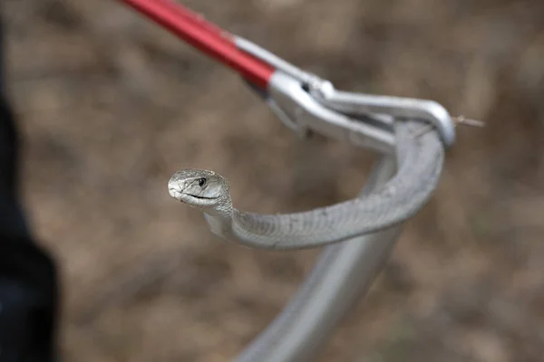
Operator: Length of the metal clamp (longest side)?
A: 0.329 meters
B: 0.081 meters
C: 0.663 meters
D: 0.163 meters
Robot: D
Operator: Along the viewing direction, how far away is the snake near column 328, row 217?
A: 0.662 meters
B: 1.014 meters
Robot: A
Operator: Let me know the depth of the metal clamp.
A: 0.802 meters
B: 1.305 meters
C: 0.302 meters
D: 0.492 meters
Robot: A
